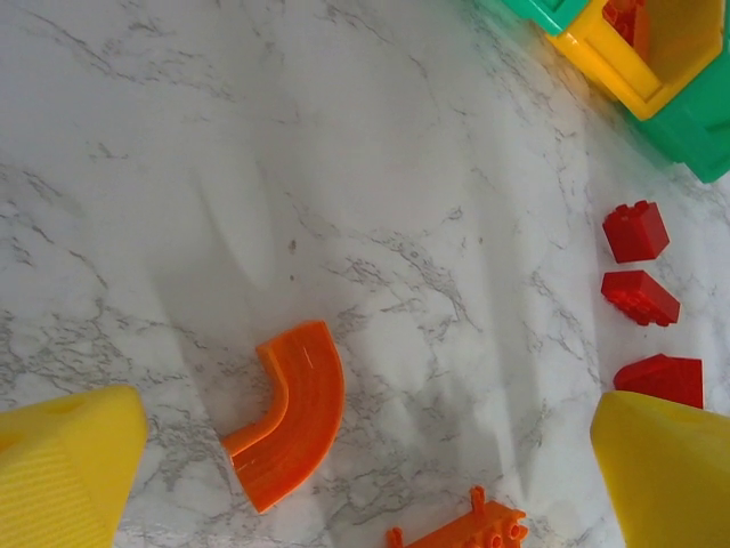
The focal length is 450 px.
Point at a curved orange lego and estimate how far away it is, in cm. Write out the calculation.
Location: (291, 411)
Opposite edges: (254, 505), (323, 322)
Size in the image = sqrt((323 - 254)^2 + (505 - 322)^2) = 196 px
Real size: about 8.7 cm
Depth = focal length * real size / size in the image = 450 * 8.7 / 196 = 20.0 cm
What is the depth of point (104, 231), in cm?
18.7
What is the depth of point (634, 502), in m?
0.08
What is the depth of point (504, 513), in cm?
27.2
